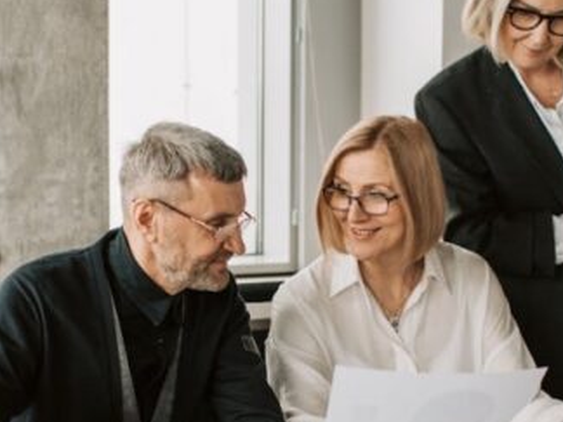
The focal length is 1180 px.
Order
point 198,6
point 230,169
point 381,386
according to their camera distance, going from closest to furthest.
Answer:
point 381,386
point 230,169
point 198,6

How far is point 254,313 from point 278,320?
84cm

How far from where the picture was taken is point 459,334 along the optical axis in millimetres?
2344

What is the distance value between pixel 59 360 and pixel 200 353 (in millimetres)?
258

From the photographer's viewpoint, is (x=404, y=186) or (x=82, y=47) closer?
(x=404, y=186)

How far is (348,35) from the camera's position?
11.0 ft

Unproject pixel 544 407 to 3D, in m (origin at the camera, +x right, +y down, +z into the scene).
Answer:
(0.49, 0.36, 2.17)

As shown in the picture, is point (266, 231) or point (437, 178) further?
point (266, 231)

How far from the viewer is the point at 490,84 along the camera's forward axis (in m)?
2.62

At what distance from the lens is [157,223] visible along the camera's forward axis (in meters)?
1.97

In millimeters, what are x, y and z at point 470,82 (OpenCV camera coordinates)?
(415, -282, 2626)

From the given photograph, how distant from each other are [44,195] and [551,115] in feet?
3.92

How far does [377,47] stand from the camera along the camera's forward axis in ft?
10.9

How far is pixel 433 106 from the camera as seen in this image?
8.64 ft

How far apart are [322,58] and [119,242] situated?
4.73 feet

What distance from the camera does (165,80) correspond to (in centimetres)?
330

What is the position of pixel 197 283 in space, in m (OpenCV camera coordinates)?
(-0.14, 0.12, 2.00)

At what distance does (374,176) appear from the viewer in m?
2.28

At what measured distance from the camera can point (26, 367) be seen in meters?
1.90

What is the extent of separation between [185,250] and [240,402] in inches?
11.7

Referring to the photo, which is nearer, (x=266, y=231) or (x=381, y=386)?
(x=381, y=386)

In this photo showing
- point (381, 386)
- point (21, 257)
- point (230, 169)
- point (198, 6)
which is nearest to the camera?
point (381, 386)

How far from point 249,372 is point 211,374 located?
0.07 meters
